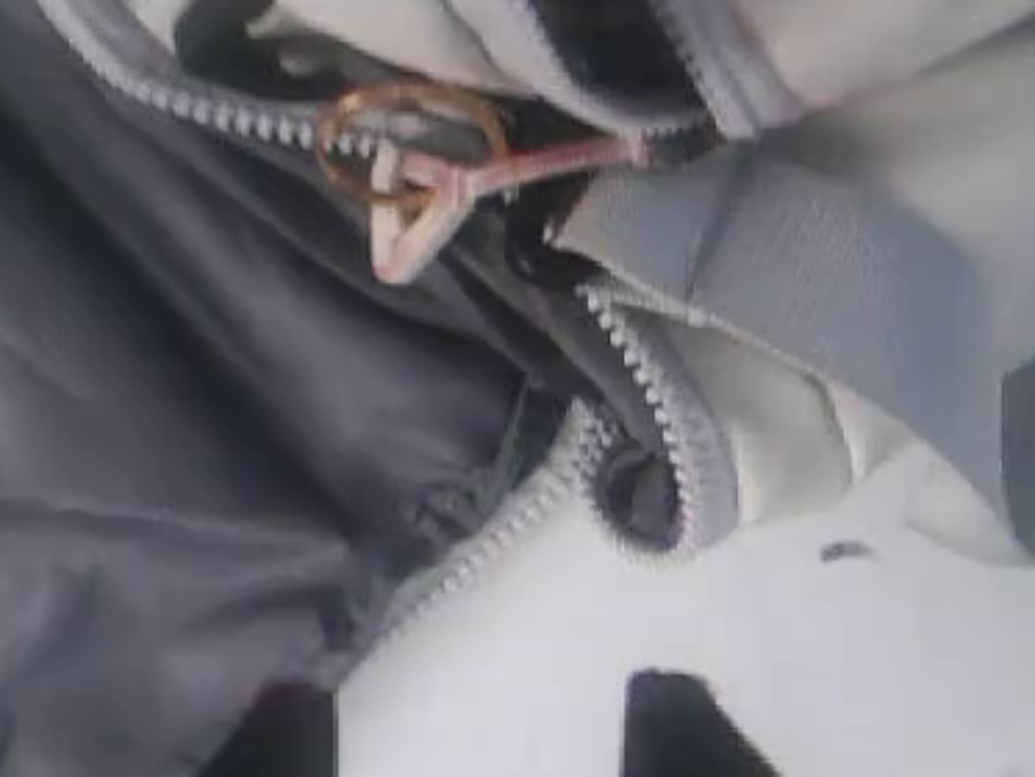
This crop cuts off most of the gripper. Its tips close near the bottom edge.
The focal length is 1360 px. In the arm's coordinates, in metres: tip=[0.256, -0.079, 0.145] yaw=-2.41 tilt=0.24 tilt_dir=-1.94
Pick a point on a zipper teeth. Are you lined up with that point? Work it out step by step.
Zipper teeth: pixel (642, 362)
Spot straight below the gripper: (304, 385)
Gap right in the picture ≈ 0.045 m
Gap up in the picture ≈ 0.015 m
Picture right, in the arm's axes = (cos(yaw), sin(yaw)) = (cos(-2.41), sin(-2.41)) = (-0.744, -0.668)
Picture up, in the arm's axes = (-sin(yaw), cos(yaw)) = (0.668, -0.744)
Move = gap right × picture right + gap up × picture up = 0.045 × (-0.744, -0.668) + 0.015 × (0.668, -0.744) = (-0.023, -0.041) m
New position = tip + move = (0.256, -0.079) + (-0.023, -0.041) = (0.233, -0.120) m
Distance to move = √((-0.023)² + (-0.041)²) = 0.047 m
Lined up (within 0.02 m)? 0.047 ≥ 0.02, so no
